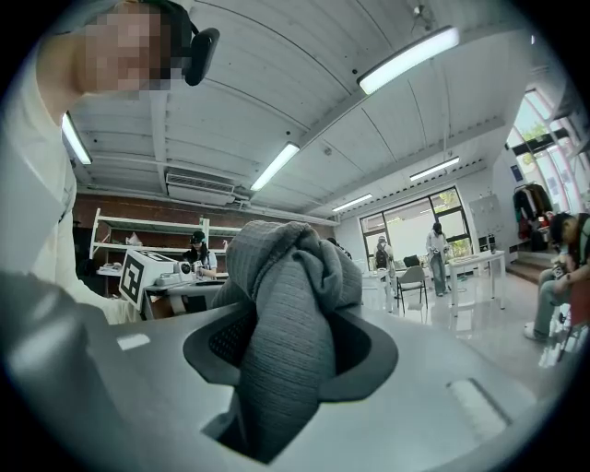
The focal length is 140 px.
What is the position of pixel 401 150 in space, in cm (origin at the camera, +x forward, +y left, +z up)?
(208.2, -212.6, 160.9)

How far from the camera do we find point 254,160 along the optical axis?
7.501 ft

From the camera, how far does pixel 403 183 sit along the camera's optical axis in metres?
3.37

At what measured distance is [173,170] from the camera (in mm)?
1984

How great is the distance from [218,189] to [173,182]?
86.3 cm

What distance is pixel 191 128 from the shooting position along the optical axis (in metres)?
1.39

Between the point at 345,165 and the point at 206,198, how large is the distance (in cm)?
302.1

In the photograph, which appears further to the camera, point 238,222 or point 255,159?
point 238,222

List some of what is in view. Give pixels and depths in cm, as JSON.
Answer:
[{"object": "garment", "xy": [286, 296], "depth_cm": 6.9}]

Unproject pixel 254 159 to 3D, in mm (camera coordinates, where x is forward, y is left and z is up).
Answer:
(2262, 665, 1293)

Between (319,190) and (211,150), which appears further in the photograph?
(319,190)

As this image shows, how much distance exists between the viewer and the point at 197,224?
9.097 feet

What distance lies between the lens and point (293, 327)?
0.06 meters

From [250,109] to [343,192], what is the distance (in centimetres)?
288.7

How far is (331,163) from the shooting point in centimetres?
254.4

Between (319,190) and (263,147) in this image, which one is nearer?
(263,147)

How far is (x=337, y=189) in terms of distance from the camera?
11.744ft

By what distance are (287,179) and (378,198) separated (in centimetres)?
340.6
